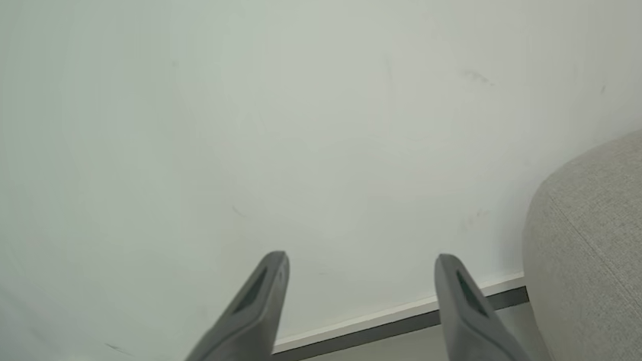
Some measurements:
Camera-to-spot at pixel (444, 87) range? I need it in cm. Spell it out. Answer: fifty-three centimetres
Please tell me the depth of the spot at pixel (54, 312) as seen from the camera. I need it in cm. Spell it out. Answer: eighty-three centimetres
the depth at the spot at pixel (440, 166)? I need it in cm. Spell it out. Answer: fifty-seven centimetres
